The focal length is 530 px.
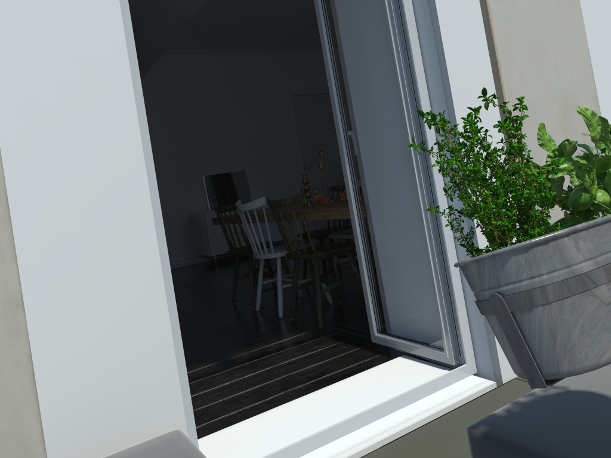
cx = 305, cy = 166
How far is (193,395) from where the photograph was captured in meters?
2.44

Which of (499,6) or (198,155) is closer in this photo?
(499,6)

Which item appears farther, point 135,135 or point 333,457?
point 333,457

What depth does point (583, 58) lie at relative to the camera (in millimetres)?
2368

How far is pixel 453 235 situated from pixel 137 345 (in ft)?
4.29

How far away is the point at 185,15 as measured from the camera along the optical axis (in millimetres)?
5138

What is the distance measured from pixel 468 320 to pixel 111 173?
151 centimetres

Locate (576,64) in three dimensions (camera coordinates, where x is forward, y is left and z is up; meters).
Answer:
(2.34, -1.20, 0.45)

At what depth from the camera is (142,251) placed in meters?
1.40

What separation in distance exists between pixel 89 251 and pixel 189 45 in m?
6.57

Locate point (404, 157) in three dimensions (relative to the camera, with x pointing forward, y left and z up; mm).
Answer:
(16398, -3082, 289)

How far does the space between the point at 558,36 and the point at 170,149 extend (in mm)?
6094

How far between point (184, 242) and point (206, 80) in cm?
244

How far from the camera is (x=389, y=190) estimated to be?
1586cm

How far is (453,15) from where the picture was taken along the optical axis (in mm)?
2106

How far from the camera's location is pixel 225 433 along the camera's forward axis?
1950 mm

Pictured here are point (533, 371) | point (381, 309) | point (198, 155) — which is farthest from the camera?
point (381, 309)

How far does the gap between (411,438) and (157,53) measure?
5.40 meters

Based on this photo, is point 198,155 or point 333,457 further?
point 198,155

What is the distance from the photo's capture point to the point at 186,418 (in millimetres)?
1524

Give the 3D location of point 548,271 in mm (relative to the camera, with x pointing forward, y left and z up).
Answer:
(596, -276, -119)

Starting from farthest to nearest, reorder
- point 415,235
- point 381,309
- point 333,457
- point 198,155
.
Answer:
point 415,235, point 381,309, point 198,155, point 333,457

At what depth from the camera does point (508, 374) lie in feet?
6.68
